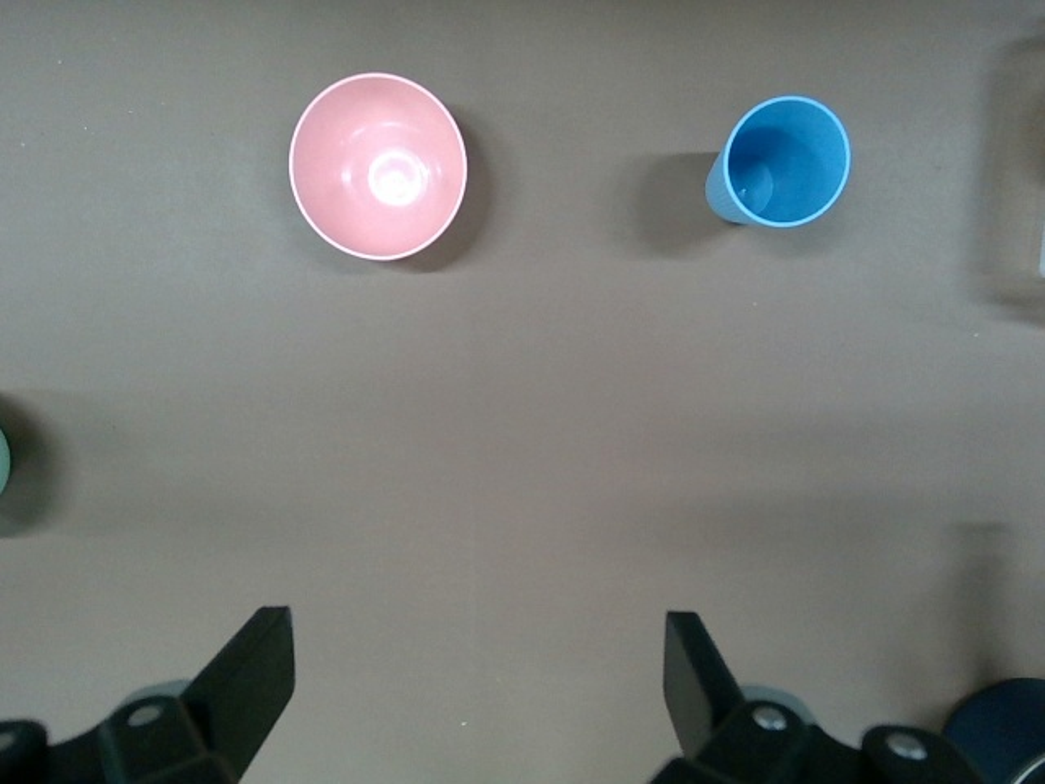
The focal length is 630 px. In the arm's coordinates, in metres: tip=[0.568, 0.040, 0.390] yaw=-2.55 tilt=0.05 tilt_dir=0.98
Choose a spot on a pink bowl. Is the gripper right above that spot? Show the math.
Pink bowl: at (379, 162)
Going straight down, the gripper lands at: (530, 402)
Error right in the picture: about -0.121 m
Error up in the picture: about 0.202 m
Picture right, in the arm's axes = (cos(yaw), sin(yaw)) = (cos(-2.55), sin(-2.55)) = (-0.830, -0.558)
Picture up, in the arm's axes = (-sin(yaw), cos(yaw)) = (0.558, -0.830)
Move = error right * picture right + error up * picture up = -0.121 * (-0.830, -0.558) + 0.202 * (0.558, -0.830) = (0.213, -0.100) m
Target = tip + move = (0.568, 0.040) + (0.213, -0.100) = (0.781, -0.060) m
Distance to move = sqrt(0.213^2 + (-0.100)^2) = 0.235 m
Lined up (within 0.02 m)? 0.235 >= 0.02, so no
